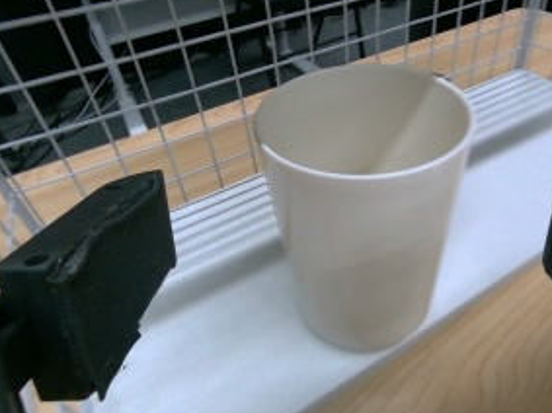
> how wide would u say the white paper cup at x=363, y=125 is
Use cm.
Around 6.3cm.
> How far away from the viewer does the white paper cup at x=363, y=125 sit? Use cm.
Around 18.1cm.
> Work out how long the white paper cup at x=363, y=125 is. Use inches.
Around 4.5in.
